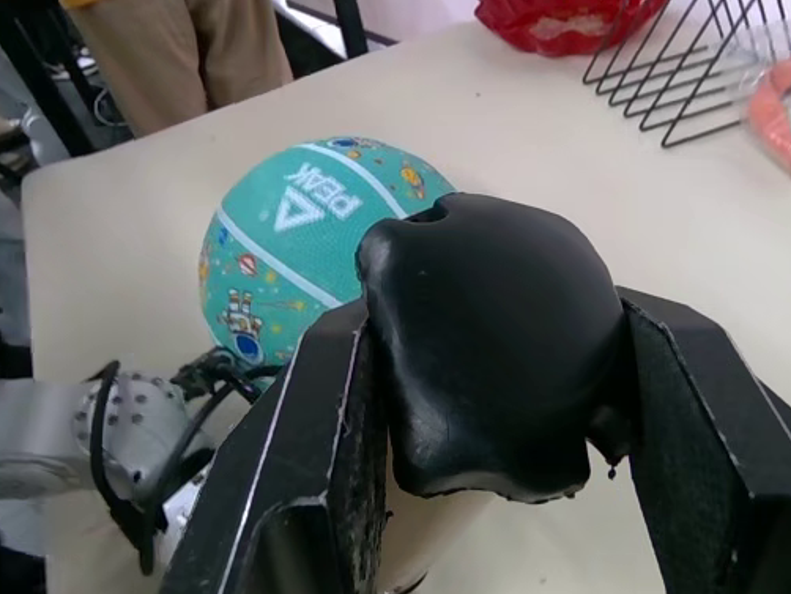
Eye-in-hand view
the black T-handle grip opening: 3.3 centimetres
